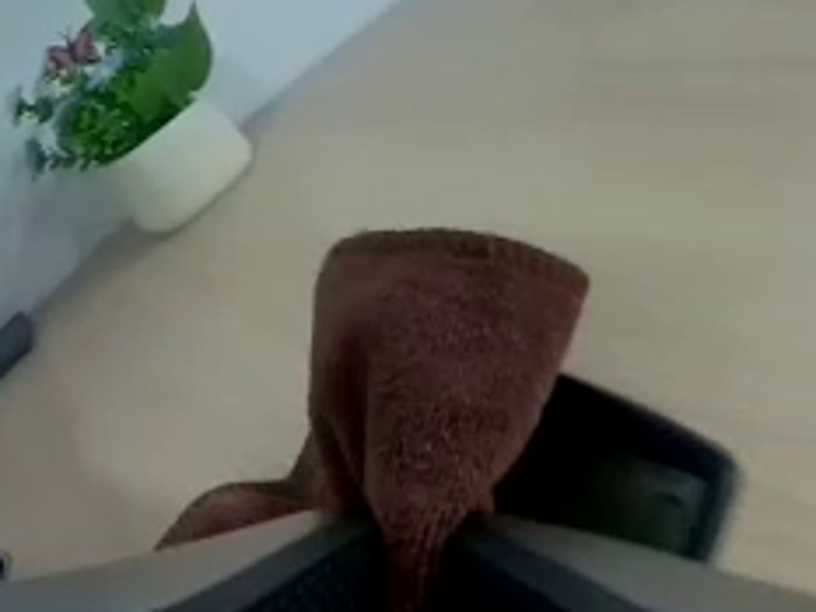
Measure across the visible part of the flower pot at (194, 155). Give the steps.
Physical size ≈ 11.9 cm
Edges: (126, 210), (235, 128)
Size in the image = √((235 - 126)² + (210 - 128)²) = 136 px
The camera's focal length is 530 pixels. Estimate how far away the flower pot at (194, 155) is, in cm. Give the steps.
Distance = focal length · physical size / size in the image = 530 · 11.9 / 136 = 46.4 cm
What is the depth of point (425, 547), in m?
0.09
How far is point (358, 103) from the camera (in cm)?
47.2
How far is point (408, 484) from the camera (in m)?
0.10
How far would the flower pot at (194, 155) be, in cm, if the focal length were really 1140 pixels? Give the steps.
Distance = focal length · physical size / size in the image = 1140 · 11.9 / 136 = 99.8 cm
